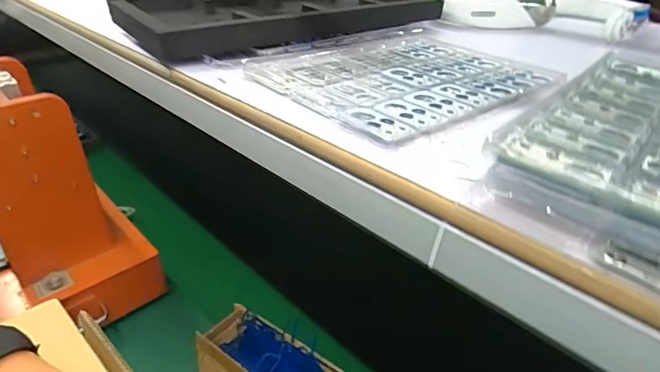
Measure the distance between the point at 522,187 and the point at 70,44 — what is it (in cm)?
74.2

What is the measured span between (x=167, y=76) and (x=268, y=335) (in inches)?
14.25

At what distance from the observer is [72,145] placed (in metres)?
0.606

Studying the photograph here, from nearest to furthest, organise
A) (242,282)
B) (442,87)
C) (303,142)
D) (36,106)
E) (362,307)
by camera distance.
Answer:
(303,142)
(442,87)
(36,106)
(242,282)
(362,307)

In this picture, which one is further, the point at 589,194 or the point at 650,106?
the point at 650,106

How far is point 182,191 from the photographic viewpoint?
4.885 ft

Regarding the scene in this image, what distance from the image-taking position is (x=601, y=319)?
232mm

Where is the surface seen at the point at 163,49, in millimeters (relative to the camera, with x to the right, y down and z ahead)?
(-198, -162, 502)

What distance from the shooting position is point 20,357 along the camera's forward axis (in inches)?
11.04

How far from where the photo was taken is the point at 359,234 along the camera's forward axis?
1264mm

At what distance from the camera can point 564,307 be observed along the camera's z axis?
0.247 meters

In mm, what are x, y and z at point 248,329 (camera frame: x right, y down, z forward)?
(-116, 204, 600)

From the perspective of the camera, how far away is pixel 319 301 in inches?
50.18

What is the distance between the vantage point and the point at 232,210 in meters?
1.416

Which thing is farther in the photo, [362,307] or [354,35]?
[362,307]

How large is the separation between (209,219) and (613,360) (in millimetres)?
1315

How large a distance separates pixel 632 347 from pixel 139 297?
27.67 inches

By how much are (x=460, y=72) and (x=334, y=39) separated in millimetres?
183

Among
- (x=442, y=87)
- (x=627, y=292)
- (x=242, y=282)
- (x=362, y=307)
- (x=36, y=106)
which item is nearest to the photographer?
(x=627, y=292)

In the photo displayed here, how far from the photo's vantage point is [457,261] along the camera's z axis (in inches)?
11.55

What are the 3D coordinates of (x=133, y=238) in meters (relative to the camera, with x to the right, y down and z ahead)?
(-0.351, 0.093, 0.756)

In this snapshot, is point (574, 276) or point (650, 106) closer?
point (574, 276)

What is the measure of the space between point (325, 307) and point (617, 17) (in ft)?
3.209
